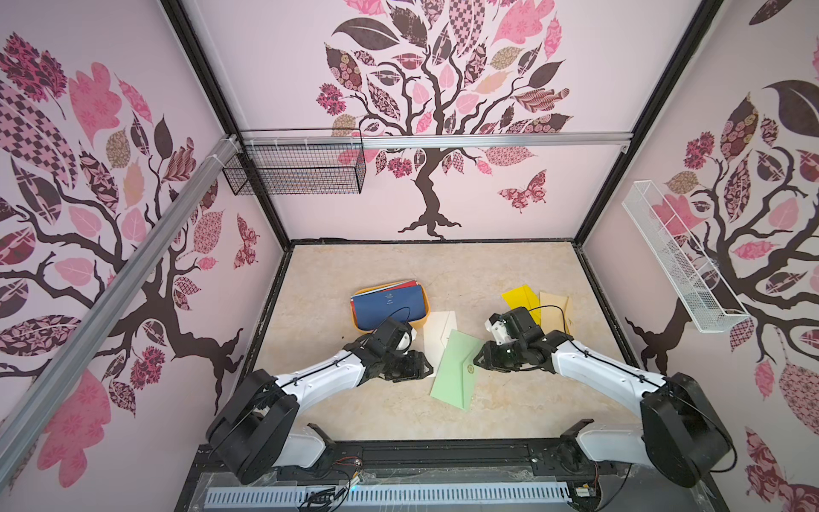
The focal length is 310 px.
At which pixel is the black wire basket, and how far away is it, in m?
(248, 173), 1.000 m
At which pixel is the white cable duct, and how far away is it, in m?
(331, 498), 0.688 m
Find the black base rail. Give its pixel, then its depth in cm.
(535, 462), 74.4 cm
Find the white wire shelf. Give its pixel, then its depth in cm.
(675, 255), 82.1 cm
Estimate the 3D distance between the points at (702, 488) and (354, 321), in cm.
95.0
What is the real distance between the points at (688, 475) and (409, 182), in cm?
98.3
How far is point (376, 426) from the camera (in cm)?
81.7
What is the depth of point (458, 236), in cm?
126.3
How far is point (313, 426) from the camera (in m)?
0.68
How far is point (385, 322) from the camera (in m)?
0.69
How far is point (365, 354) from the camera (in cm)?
63.8
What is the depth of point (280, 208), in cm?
117.6
